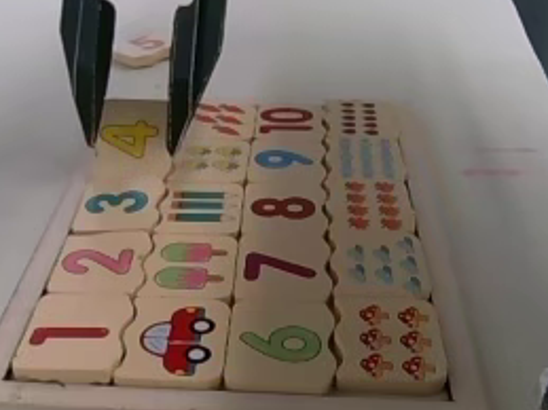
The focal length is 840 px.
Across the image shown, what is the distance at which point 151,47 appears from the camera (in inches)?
17.05

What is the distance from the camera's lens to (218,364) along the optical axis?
215 mm

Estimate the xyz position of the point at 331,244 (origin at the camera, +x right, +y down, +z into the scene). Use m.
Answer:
(0.018, 0.013, 0.271)

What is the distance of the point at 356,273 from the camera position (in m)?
0.254

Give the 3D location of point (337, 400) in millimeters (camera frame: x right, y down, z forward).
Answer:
(16, 50, 207)

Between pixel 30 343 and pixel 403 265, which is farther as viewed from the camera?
pixel 403 265

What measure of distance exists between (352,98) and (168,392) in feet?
0.700

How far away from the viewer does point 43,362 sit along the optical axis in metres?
0.212

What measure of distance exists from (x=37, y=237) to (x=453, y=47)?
0.847ft

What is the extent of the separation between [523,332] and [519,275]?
3.0cm

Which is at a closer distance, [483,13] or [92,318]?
[92,318]

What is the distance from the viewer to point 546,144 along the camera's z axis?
34.9 centimetres

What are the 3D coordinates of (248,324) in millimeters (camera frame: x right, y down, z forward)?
(-7, 34, 229)

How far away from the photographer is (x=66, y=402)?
0.203 meters

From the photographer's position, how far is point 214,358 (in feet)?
0.712

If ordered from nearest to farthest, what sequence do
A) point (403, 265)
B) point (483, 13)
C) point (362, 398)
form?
point (362, 398) → point (403, 265) → point (483, 13)

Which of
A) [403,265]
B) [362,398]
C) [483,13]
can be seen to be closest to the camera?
[362,398]

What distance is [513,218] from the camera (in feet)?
0.973

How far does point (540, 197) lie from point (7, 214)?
0.193 m

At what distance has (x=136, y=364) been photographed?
0.700ft

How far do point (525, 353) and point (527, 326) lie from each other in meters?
0.014

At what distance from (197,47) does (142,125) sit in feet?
0.140
